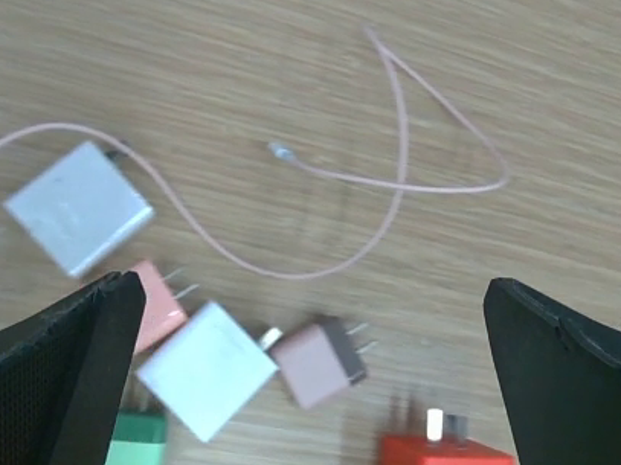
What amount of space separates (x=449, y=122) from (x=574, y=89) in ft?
0.366

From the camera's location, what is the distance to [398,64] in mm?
409

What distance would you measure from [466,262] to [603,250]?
0.369ft

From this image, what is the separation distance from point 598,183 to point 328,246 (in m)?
0.215

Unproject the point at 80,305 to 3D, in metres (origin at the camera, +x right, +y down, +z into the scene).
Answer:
(-0.046, 0.015, 0.121)

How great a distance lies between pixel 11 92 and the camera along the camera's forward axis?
346 mm

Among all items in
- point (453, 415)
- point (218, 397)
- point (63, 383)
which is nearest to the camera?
point (63, 383)

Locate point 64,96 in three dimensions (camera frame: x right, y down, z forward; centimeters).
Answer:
(-14.4, -8.0, 35.3)

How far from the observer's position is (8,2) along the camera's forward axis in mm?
353

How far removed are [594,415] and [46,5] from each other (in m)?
0.373

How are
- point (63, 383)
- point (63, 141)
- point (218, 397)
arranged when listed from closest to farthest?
point (63, 383) → point (218, 397) → point (63, 141)

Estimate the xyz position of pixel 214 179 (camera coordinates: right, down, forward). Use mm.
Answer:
(-58, -33, 368)

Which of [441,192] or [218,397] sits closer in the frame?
[218,397]

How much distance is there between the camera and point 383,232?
0.390 meters

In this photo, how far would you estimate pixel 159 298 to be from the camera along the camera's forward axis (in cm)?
32.5

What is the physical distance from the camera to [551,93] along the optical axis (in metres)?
0.437

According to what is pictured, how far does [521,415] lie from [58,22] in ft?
1.135

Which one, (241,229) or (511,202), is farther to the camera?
(511,202)

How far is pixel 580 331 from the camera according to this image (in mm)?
103

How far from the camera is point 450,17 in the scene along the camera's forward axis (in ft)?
1.395

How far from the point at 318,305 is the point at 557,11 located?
0.294 meters

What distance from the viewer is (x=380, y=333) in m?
0.380

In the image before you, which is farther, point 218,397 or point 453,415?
point 453,415
